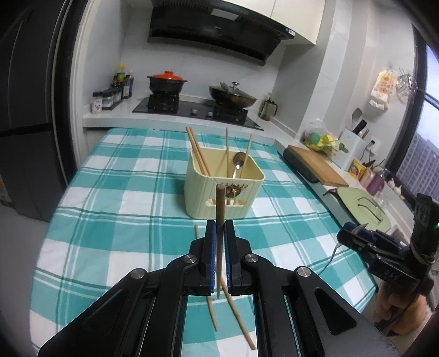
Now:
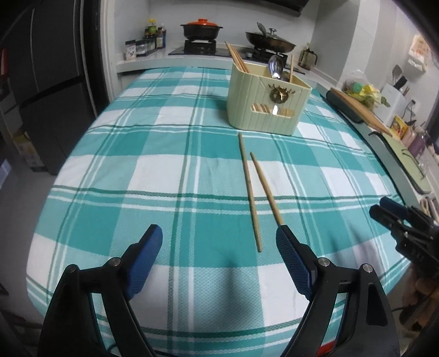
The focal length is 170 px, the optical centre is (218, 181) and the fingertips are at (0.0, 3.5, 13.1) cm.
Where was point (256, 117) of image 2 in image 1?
[210, 209]
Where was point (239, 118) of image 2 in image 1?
[195, 210]
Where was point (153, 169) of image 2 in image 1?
[124, 266]
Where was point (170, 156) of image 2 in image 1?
[137, 254]
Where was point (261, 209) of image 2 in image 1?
[216, 299]
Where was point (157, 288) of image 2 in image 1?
out of view
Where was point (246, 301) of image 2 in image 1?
out of view
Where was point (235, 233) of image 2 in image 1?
[196, 320]
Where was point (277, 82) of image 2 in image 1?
[230, 180]
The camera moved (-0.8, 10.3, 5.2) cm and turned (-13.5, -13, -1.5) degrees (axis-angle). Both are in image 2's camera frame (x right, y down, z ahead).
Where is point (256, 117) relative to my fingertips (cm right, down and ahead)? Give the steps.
Match in image 1: (210, 209)
Lens distortion: too large to triangulate
Depth ≈ 31.6 cm
Right of the camera ≈ 7.6 cm
Down from the camera ≈ -12.9 cm
From the fingertips = (right, down, depth) - fingertips = (7.6, -12.9, 31.6) - (0.0, 3.5, 13.1) = (7.6, -16.4, 18.5) cm
Between the fingers? no
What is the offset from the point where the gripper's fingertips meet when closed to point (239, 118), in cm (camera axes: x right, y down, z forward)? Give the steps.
Match in image 1: (195, 210)
Lens distortion: too large to triangulate
Depth ≈ 32.2 cm
Right of the camera ≈ 4.3 cm
Down from the camera ≈ -12.7 cm
From the fingertips = (right, down, depth) - fingertips = (4.3, -12.7, 32.2) - (0.0, 3.5, 13.1) = (4.3, -16.2, 19.1) cm
Between the fingers? no
